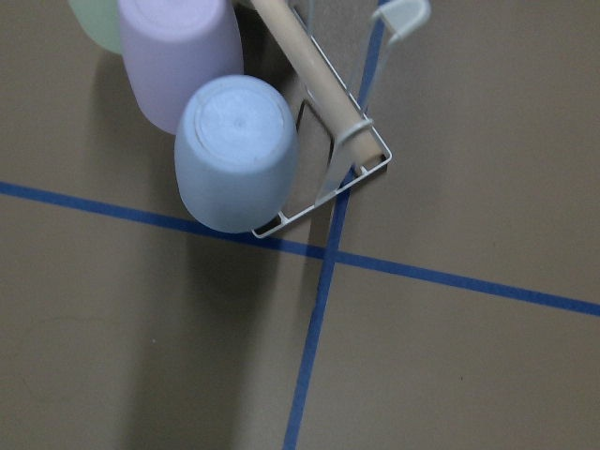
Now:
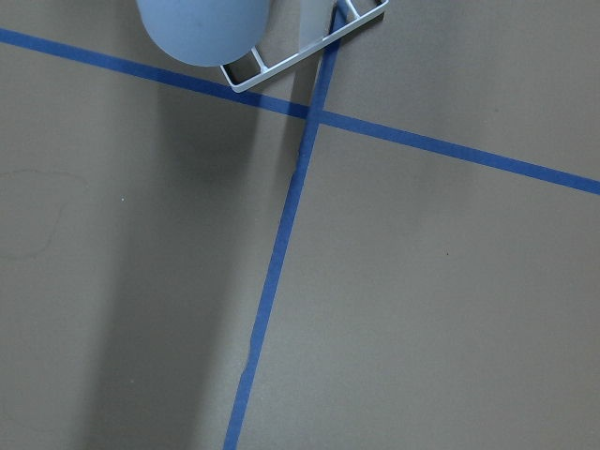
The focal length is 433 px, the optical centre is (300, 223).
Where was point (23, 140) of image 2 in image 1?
[63, 289]
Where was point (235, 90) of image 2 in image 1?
[258, 237]
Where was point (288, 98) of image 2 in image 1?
[306, 241]
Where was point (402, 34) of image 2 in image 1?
[404, 180]
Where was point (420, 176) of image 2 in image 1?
[430, 307]
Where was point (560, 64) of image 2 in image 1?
[547, 199]
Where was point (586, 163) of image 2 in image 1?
[581, 287]
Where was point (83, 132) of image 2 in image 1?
[119, 280]
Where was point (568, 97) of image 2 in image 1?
[558, 228]
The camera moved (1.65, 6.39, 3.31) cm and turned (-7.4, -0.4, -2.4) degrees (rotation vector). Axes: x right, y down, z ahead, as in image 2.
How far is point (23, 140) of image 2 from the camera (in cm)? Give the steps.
Same point in image 1: (63, 289)
Lens distortion: small
Corrected for the turn = (63, 289) rotated by (7.4, 0.4, 2.4) degrees = (68, 223)
Parallax in y = 223 - 140 = 83 px
Pixels from centre = 223 - 223 = 0 px
Depth = (focal length × move down - pixels from centre × move ahead) / parallax = (433 × 6.39 - 0 × 3.31) / 83 = (2766.87 - 0) / 83 = 2766.87 / 83 = 33.3 cm
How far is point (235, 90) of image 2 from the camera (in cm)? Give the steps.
Same point in image 1: (258, 237)
Lens distortion: small
Corrected for the turn = (258, 237) rotated by (7.4, 0.4, 2.4) degrees = (261, 179)
Parallax in y = 179 - 90 = 89 px
Pixels from centre = 179 - 223 = -44 px
Depth = (focal length × move down - pixels from centre × move ahead) / parallax = (433 × 6.39 - (-44) × 3.31) / 89 = (2766.87 - (-145.64)) / 89 = 2912.51 / 89 = 32.7 cm
